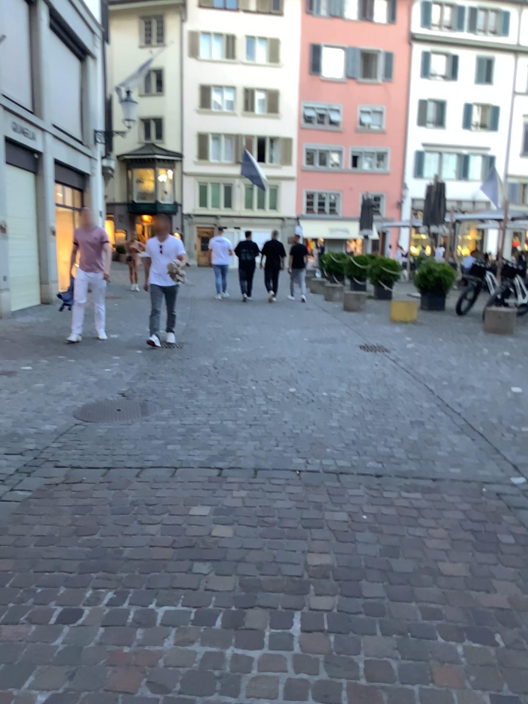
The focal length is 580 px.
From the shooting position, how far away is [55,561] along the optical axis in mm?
2428

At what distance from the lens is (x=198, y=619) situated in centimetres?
202

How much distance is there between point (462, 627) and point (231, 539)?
3.34ft

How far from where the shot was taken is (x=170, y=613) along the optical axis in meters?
2.05

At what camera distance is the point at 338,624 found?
6.55 feet

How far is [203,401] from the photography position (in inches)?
192

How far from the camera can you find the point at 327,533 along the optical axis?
2639mm

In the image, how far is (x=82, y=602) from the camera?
2.13 m

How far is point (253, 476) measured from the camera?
131 inches

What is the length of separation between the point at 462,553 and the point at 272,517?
869 millimetres

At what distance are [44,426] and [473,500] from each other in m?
2.99

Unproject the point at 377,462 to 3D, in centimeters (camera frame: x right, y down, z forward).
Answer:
(70, 72, 357)

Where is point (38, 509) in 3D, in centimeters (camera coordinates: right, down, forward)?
(-114, 83, 294)

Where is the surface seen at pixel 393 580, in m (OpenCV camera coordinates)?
(0.51, 0.92, 2.26)

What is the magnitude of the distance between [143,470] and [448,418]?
94.7 inches

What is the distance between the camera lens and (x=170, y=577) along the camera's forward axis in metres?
2.28
